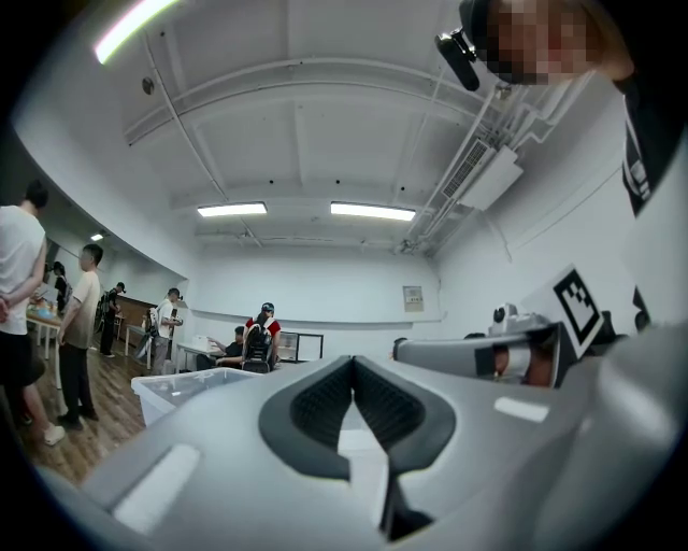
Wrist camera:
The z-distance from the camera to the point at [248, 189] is 224.8cm.
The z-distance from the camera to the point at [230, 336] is 274.5cm.
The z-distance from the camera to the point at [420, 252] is 352.5cm.
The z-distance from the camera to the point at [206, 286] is 295.6cm.
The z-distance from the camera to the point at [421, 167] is 195.4cm.
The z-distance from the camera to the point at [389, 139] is 164.7cm.
